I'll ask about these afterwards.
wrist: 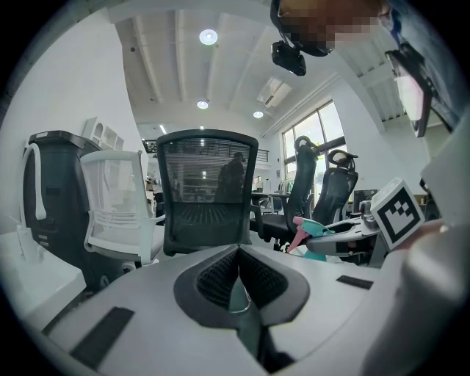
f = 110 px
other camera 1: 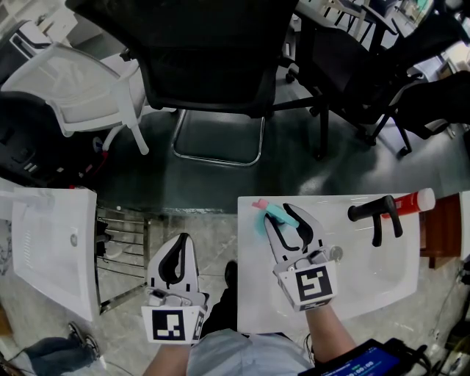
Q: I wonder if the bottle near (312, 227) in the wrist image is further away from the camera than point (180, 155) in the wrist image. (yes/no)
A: No
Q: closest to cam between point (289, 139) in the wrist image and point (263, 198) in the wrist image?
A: Point (263, 198) in the wrist image
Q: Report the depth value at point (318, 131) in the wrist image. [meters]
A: 3.55 m
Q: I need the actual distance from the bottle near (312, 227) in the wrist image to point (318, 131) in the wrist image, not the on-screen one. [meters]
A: 5.22 m
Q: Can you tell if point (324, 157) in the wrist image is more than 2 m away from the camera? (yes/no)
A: Yes
